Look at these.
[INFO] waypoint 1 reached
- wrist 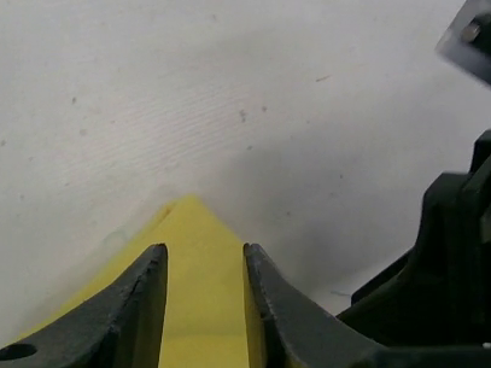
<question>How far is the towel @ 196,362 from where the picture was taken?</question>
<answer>roughly 0.258 metres</answer>
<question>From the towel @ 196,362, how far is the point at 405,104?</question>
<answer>roughly 0.225 metres</answer>
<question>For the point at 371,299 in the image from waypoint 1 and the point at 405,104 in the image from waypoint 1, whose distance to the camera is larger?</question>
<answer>the point at 405,104 in the image from waypoint 1</answer>
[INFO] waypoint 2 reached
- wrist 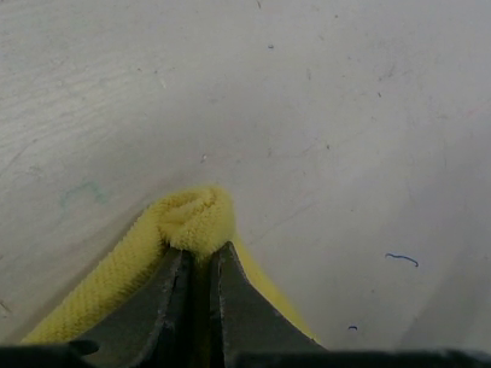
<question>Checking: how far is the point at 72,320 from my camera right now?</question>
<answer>roughly 0.127 metres</answer>
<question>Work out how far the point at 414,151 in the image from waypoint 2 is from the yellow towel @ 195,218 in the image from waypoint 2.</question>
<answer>roughly 0.139 metres</answer>
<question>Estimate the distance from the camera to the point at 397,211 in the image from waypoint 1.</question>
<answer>roughly 0.328 metres</answer>
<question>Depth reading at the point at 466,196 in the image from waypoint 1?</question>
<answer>roughly 0.153 metres</answer>
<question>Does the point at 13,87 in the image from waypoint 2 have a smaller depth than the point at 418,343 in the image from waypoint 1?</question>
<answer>yes</answer>
